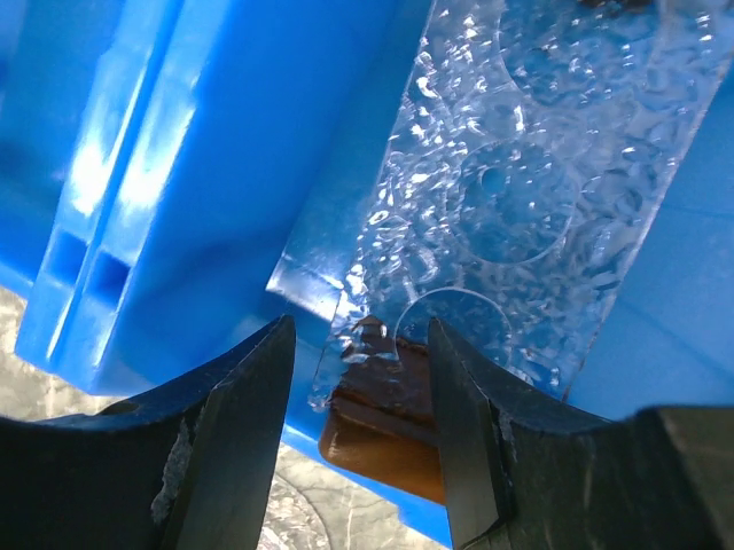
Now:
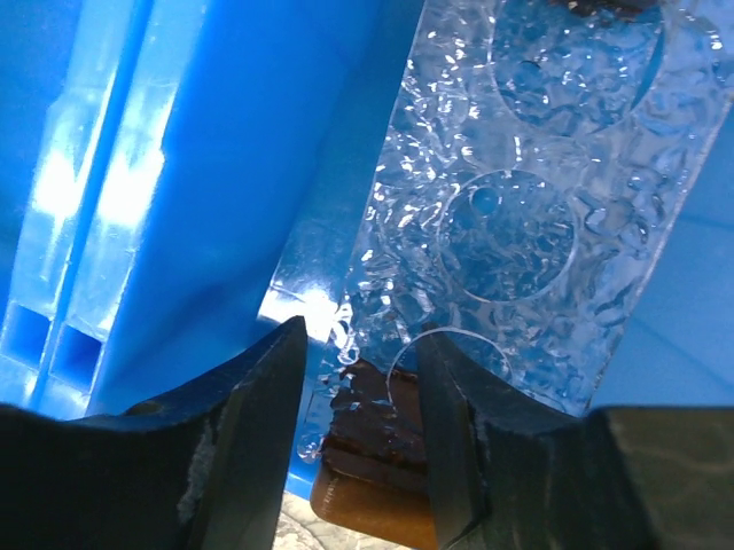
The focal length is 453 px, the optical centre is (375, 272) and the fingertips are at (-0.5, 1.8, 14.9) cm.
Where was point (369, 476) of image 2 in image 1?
[375, 423]
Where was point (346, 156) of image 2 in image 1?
[358, 138]
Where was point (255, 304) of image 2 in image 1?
[266, 271]
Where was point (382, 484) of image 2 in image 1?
[386, 431]
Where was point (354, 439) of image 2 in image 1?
[362, 391]
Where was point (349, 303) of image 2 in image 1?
[360, 263]
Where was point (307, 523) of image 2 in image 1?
[304, 488]
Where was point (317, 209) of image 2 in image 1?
[328, 187]
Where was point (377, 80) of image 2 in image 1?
[391, 68]
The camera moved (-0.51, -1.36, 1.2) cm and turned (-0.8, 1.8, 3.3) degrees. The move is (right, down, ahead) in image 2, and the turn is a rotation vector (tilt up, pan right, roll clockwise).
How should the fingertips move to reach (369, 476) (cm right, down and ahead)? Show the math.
Same point in image 1: (375, 423)
Lens distortion: small
Corrected for the turn = (375, 423) rotated by (0.8, -1.8, -3.3) degrees = (369, 416)
Disparity in y = 416 - 476 = -60 px
Pixels from centre = 416 - 272 = 144 px
Depth = (focal length * move down - pixels from centre * move ahead) / disparity = (453 * (-1.36) - 144 * 1.2) / (-60) = (-616.08 - 172.8) / (-60) = -788.88 / (-60) = 13.1 cm
Right of the camera = (x - centre x) * depth / focal length = (369 - 375) * 13.1 / 453 = -0.2 cm
Down from the camera = (y - centre y) * depth / focal length = (476 - 272) * 13.1 / 453 = 5.9 cm
Offset = (right, down, depth) - fingertips = (-0.2, 5.9, 13.1) - (-0.5, 1.8, 14.9) = (0.3, 4.1, -1.8) cm
Between the fingers? maybe
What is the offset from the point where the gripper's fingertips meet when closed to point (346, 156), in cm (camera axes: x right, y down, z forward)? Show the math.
Same point in image 1: (358, 138)
Lens distortion: small
Corrected for the turn = (358, 138) rotated by (0.8, -1.8, -3.3) degrees = (336, 132)
Disparity in y = 132 - 156 = -24 px
Pixels from centre = 132 - 272 = -140 px
Depth = (focal length * move down - pixels from centre * move ahead) / disparity = (453 * (-1.36) - (-140) * 1.2) / (-24) = (-616.08 - (-168)) / (-24) = -448.08 / (-24) = 18.7 cm
Right of the camera = (x - centre x) * depth / focal length = (346 - 375) * 18.7 / 453 = -1.2 cm
Down from the camera = (y - centre y) * depth / focal length = (156 - 272) * 18.7 / 453 = -4.8 cm
Offset = (right, down, depth) - fingertips = (-1.2, -4.8, 18.7) - (-0.5, 1.8, 14.9) = (-0.7, -6.6, 3.8) cm
Between the fingers? no
